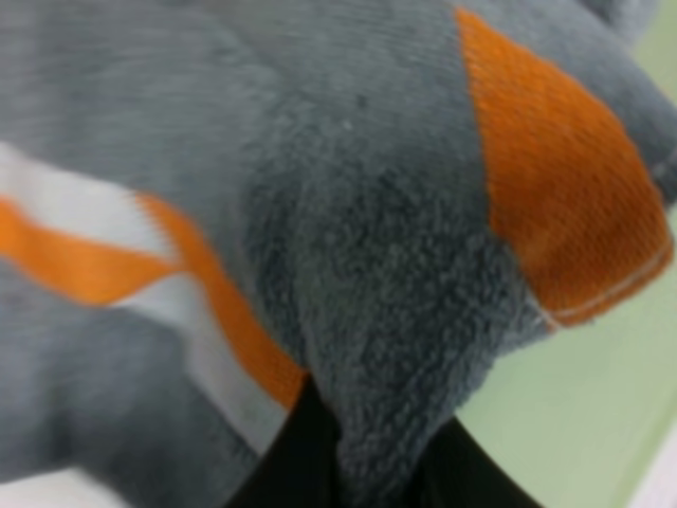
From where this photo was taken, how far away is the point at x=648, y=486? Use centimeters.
43.5 cm
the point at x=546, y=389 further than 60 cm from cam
No
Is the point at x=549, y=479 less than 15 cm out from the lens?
No
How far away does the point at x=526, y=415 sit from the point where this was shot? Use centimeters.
32.4 cm
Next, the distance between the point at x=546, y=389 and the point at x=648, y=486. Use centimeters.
17.5 cm
